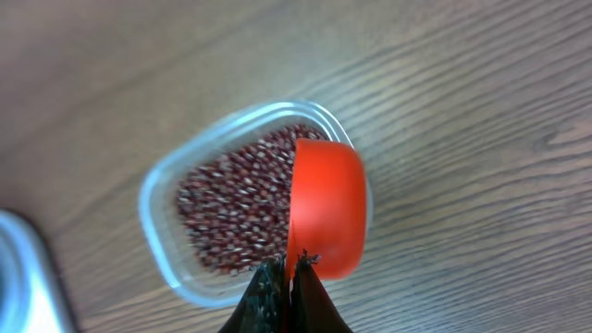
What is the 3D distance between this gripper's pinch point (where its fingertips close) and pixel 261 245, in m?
0.140

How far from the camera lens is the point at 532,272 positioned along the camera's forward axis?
230mm

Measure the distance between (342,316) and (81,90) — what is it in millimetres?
349

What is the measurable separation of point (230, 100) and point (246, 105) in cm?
1.7

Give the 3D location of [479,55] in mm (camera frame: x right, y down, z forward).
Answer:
(149, -88, 238)

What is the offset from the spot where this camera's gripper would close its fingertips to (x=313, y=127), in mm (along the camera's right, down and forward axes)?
(15, -64, 133)

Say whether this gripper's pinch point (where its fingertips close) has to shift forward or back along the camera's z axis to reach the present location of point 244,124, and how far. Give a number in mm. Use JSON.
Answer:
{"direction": "forward", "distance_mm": 113}

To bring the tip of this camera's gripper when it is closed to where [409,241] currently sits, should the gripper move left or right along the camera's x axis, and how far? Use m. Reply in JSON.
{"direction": "right", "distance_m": 0.097}

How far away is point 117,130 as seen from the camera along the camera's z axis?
310mm

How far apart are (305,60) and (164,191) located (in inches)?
6.39

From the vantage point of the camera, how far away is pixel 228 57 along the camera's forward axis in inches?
11.18

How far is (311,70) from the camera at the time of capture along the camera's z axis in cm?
26.7

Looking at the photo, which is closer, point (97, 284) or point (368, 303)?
point (368, 303)

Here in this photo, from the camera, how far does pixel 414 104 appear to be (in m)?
0.249

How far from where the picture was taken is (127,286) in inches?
12.11

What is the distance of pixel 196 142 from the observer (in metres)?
0.211

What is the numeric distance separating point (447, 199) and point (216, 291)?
7.62 inches

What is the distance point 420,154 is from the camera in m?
0.248

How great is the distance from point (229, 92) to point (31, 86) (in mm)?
240

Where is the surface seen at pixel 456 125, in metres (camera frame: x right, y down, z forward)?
(0.132, -0.032, 0.242)

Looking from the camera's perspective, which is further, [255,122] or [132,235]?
[132,235]

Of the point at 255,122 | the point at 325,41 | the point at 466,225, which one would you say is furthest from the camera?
the point at 325,41

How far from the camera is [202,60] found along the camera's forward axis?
29.0 centimetres

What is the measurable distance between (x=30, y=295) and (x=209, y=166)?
248mm

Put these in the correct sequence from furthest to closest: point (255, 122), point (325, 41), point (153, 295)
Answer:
1. point (153, 295)
2. point (325, 41)
3. point (255, 122)

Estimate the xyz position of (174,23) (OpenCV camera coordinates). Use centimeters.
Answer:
(-11.8, -14.1, 29.6)

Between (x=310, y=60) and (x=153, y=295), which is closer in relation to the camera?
(x=310, y=60)
